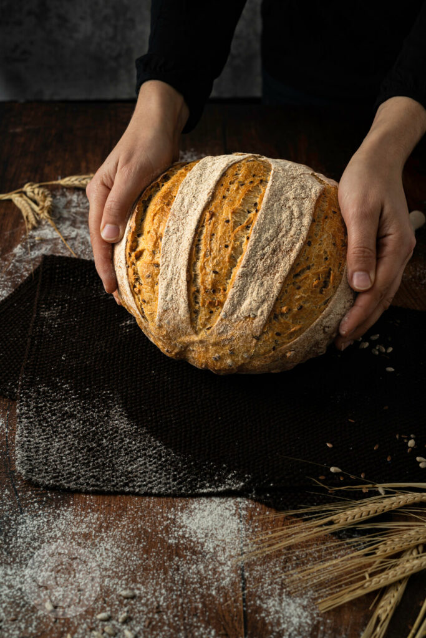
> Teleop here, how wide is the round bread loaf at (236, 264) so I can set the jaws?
Somewhere near 22.5 cm.
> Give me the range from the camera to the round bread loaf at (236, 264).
It's roughly 82.9 cm from the lens.
